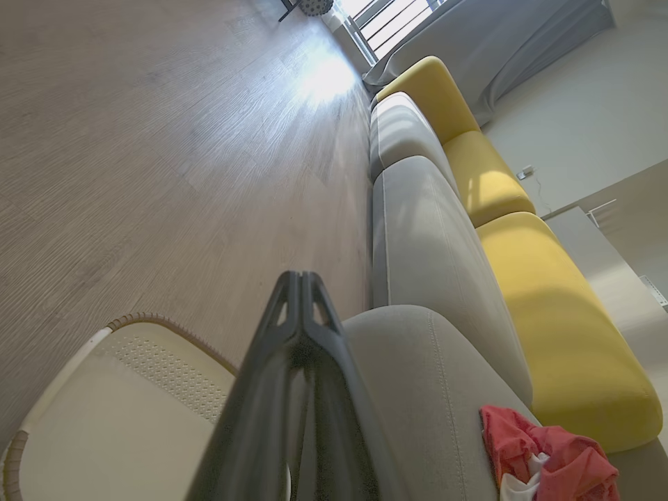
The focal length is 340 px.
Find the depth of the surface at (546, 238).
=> The surface at (546, 238) sits about 171 centimetres away.
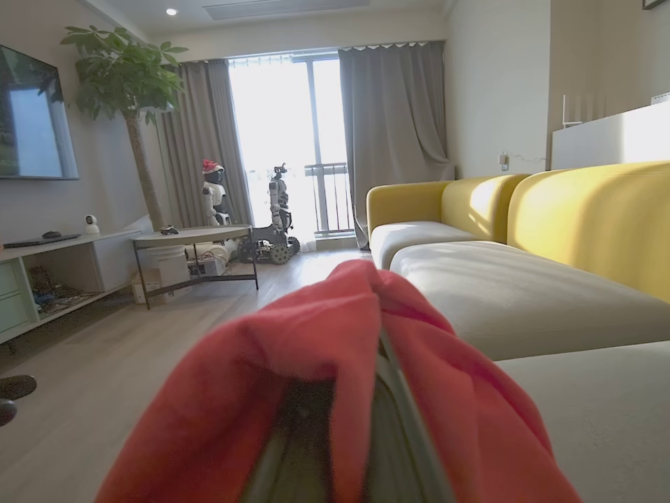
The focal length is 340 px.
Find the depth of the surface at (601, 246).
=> The surface at (601, 246) sits about 102 centimetres away.
